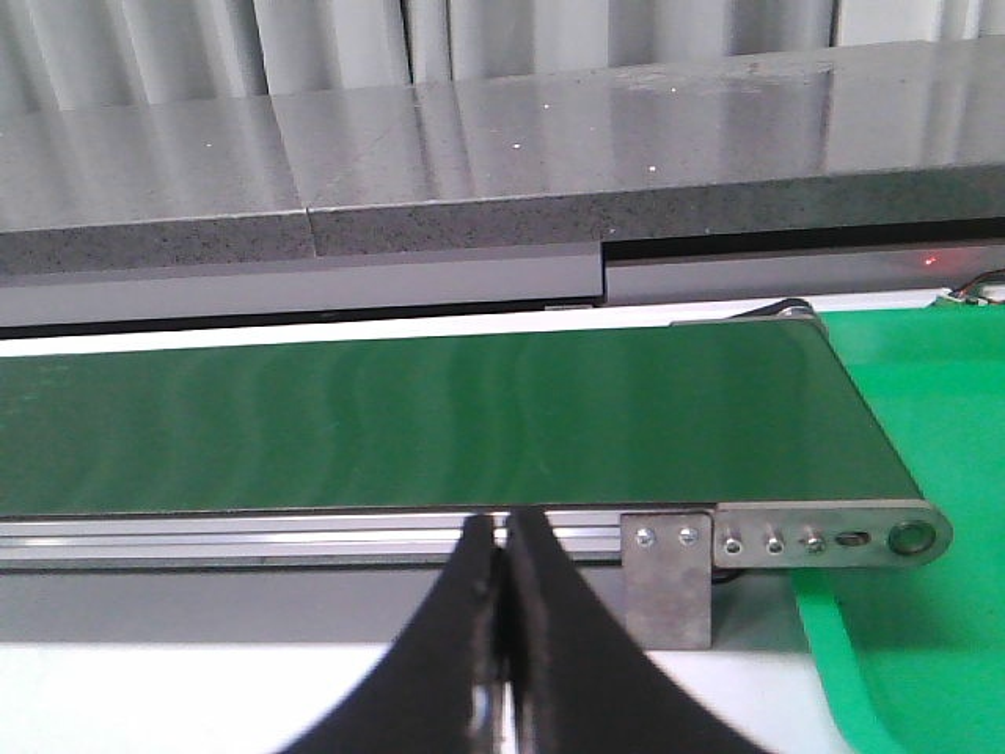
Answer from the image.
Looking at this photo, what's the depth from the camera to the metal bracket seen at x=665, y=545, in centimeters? Approximately 29.3 cm.
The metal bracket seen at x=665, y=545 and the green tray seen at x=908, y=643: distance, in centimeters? Somewhere around 10.7 cm.
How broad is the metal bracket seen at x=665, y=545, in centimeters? 3.2 cm, roughly.
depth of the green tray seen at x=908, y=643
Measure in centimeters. The green tray seen at x=908, y=643 sits about 30.6 cm away.
